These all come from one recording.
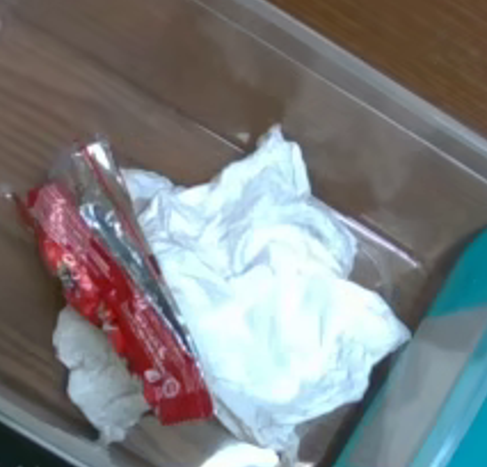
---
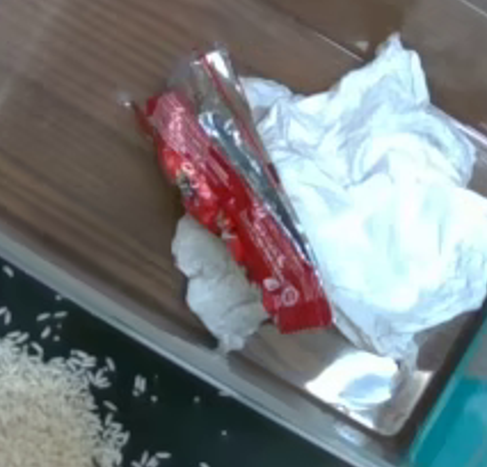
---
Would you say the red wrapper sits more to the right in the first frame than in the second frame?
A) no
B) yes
A
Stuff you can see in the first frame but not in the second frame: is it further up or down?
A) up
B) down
A
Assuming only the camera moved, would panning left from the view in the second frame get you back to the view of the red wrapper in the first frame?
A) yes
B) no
B
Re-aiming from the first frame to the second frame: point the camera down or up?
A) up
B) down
B
